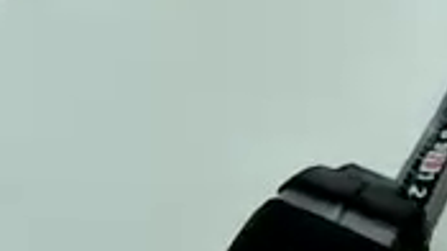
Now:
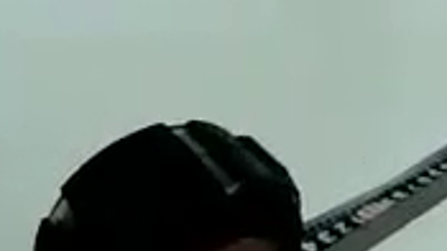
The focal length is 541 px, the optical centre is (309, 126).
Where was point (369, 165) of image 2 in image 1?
[398, 111]
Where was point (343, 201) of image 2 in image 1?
[402, 163]
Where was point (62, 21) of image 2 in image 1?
[7, 74]
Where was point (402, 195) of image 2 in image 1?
out of view
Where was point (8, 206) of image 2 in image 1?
out of view
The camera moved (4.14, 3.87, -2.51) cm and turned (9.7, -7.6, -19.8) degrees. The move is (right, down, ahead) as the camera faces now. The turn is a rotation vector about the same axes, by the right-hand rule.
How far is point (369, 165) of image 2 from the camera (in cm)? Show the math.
Match in image 1: (398, 111)
Lens distortion: small
With the camera's turn undone = (398, 111) rotated by (-9.7, 7.6, 19.8) degrees = (458, 248)
Parallax in x = 458 − 369 = 89 px
Pixels from centre = 458 − 309 = 149 px
Depth = (focal length × move right − pixels from centre × move ahead) ÷ parallax = (541 × 4.14 − 149 × (-2.51)) ÷ 89 = (2239.74 − (-373.99)) ÷ 89 = 2613.73 ÷ 89 = 29.4 cm
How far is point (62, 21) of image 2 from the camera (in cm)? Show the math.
Match in image 1: (7, 74)
Lens distortion: too large to triangulate
Depth ≈ 34.9 cm
